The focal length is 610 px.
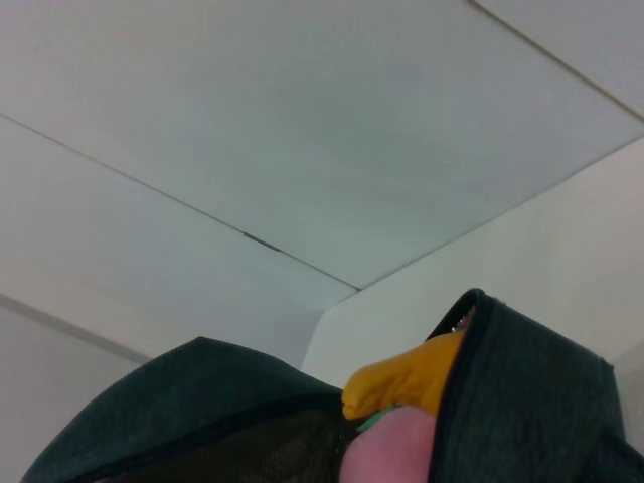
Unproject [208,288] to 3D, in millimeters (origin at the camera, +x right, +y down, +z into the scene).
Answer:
(-148, 55, 753)

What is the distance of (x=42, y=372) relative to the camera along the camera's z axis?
46.82 inches

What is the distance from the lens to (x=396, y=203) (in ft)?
1.59

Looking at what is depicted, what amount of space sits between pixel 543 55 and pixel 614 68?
0.120ft

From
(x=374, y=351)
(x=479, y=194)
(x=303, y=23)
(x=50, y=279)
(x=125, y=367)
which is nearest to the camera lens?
(x=303, y=23)

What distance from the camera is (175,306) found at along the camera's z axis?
856mm

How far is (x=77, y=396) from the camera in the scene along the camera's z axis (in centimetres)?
120.4

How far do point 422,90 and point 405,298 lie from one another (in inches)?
8.80

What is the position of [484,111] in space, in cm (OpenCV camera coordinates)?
(9.5, -8.1, 37.5)

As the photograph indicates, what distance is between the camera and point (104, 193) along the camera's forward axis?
0.61 metres

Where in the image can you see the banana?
(403, 377)

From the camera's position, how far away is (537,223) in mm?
419

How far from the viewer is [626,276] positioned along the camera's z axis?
33.1cm

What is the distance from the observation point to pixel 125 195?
602 millimetres

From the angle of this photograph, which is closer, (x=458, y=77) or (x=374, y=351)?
(x=458, y=77)

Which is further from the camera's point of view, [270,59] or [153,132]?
[153,132]

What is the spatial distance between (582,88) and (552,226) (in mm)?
99

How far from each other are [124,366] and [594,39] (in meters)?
1.11
